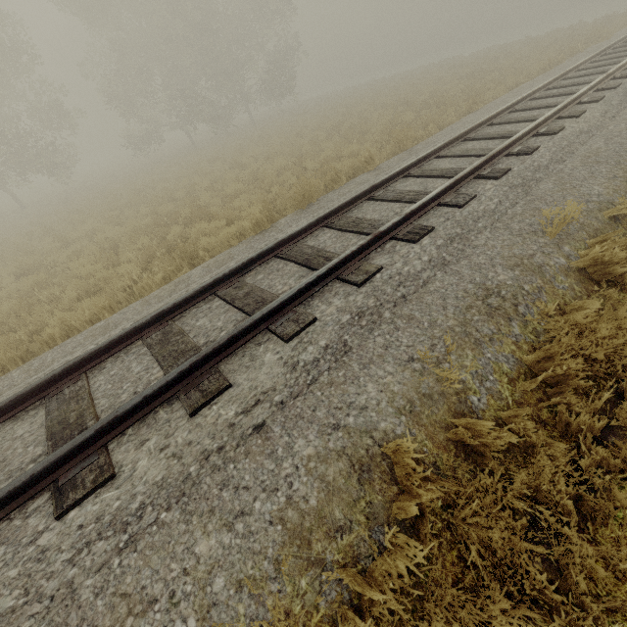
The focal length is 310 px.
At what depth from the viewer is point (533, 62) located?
16.7 metres

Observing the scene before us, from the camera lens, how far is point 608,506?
2.04 metres

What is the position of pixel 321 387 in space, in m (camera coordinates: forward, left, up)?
(3.13, -0.08, -0.74)

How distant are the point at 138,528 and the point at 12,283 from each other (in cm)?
1030

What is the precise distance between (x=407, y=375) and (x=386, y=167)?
23.7ft

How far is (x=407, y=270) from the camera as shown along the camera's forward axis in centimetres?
412

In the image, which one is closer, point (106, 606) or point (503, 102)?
point (106, 606)

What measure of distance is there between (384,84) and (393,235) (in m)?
30.1

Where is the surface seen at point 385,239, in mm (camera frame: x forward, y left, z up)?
(4738, -1088, 1118)

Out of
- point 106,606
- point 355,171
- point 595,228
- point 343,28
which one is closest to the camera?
point 106,606

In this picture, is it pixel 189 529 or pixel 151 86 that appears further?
pixel 151 86

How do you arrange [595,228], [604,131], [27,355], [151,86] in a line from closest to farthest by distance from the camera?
[595,228]
[27,355]
[604,131]
[151,86]

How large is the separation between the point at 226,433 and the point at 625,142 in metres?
8.29

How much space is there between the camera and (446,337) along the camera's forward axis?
3.05 m

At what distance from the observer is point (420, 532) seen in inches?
87.0

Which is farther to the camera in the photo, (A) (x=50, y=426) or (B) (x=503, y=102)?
(B) (x=503, y=102)

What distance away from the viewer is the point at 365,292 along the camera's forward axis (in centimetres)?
394

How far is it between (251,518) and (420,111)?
16.8 meters

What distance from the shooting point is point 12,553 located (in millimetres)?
2449

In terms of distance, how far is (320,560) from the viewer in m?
2.15

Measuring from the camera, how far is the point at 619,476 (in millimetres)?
2385

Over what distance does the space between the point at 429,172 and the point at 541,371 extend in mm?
5041

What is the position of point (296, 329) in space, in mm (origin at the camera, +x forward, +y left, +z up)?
(3625, 198, -187)
